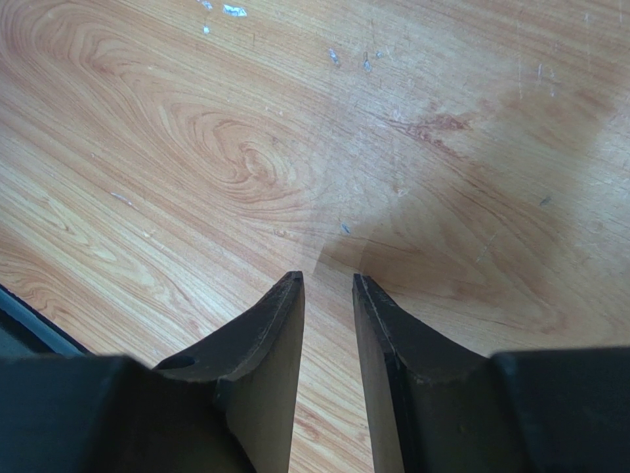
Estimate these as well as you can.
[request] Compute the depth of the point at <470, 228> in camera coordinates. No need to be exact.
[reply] roughly 0.13 metres
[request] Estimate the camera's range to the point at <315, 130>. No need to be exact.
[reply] roughly 0.14 metres
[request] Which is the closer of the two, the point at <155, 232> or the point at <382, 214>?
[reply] the point at <382, 214>
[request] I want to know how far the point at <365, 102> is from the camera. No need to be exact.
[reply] roughly 0.13 metres
